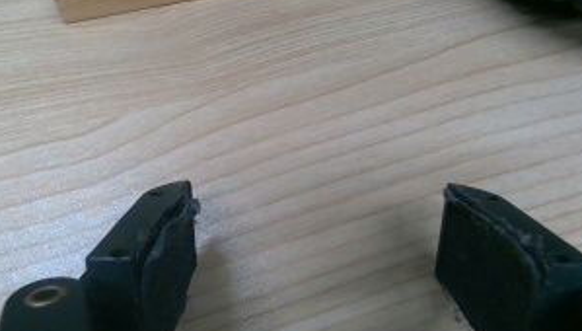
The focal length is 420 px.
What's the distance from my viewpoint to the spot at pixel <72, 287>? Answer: 2.6 inches from the camera.
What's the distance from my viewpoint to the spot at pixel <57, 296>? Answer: 2.5 inches from the camera.
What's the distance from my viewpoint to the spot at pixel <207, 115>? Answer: 5.3 inches from the camera.
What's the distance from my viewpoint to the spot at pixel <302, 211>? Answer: 4.7 inches from the camera.
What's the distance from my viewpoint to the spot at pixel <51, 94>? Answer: 5.3 inches from the camera.
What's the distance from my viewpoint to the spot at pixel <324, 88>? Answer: 5.6 inches from the camera.
